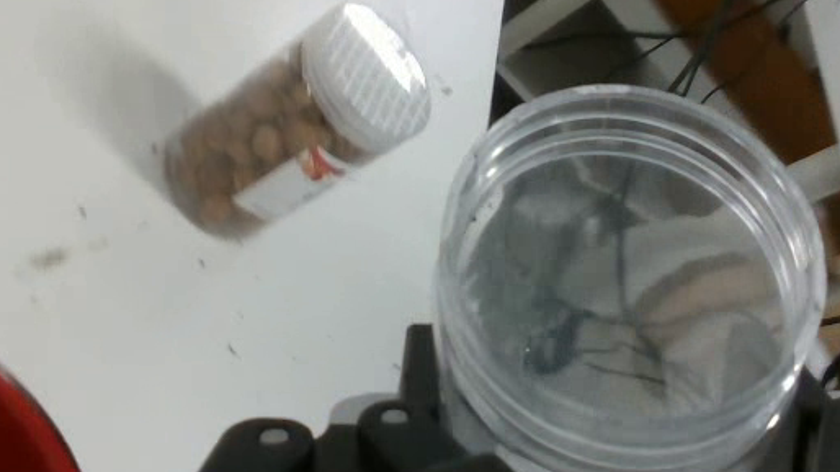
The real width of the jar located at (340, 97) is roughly 6 centimetres.
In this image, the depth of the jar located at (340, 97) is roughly 41 centimetres.
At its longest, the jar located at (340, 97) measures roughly 13 centimetres.
